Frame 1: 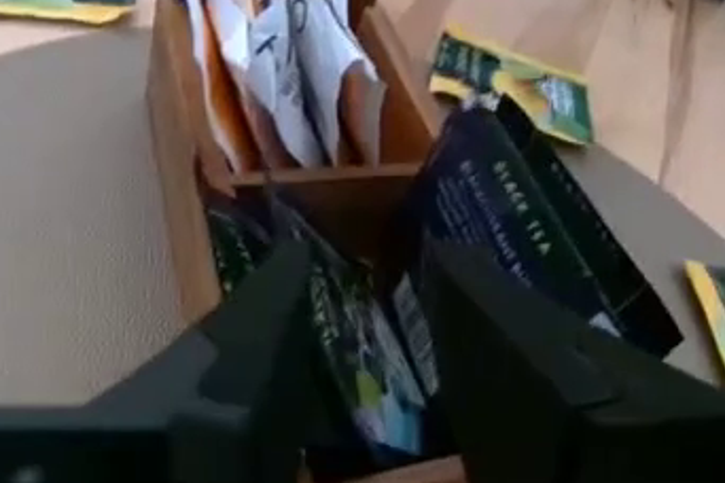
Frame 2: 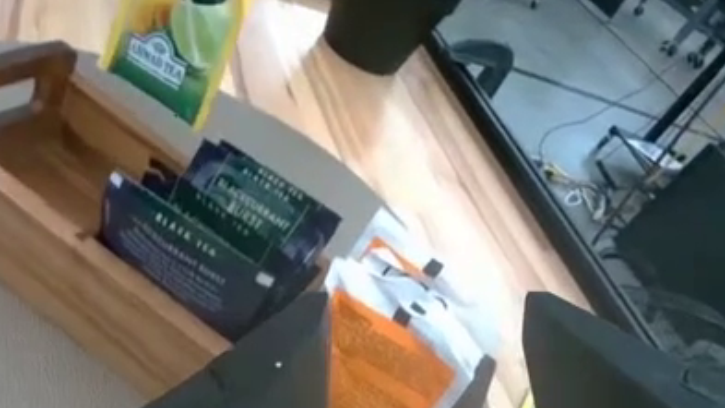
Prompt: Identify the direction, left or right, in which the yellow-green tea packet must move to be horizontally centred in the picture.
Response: right

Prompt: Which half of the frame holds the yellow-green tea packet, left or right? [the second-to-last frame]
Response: right

